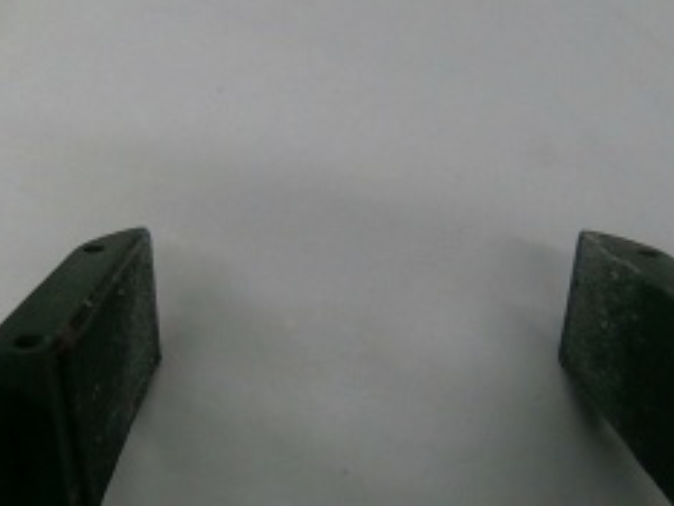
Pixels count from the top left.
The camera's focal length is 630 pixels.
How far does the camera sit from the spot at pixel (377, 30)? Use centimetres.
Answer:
It's about 14.1 centimetres away.
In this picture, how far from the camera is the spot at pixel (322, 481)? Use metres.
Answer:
Close to 0.095 metres.
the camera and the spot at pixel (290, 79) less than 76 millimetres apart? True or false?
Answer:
false
